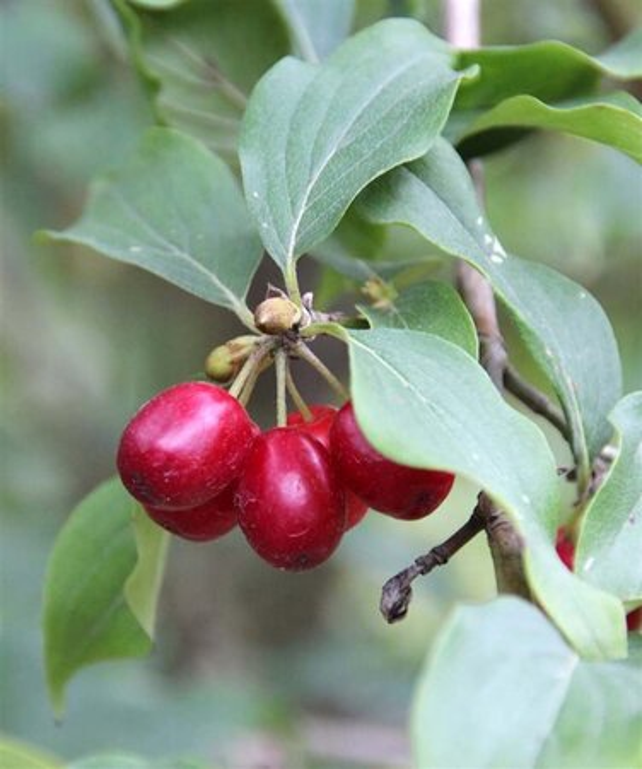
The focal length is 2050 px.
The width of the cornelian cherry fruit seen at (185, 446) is 1.3 cm.
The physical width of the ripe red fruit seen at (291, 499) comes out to 1.2 cm.
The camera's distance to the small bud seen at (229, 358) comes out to 25.1 cm.
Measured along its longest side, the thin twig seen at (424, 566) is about 1.6 cm.
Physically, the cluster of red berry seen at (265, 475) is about 3.8 cm in length.
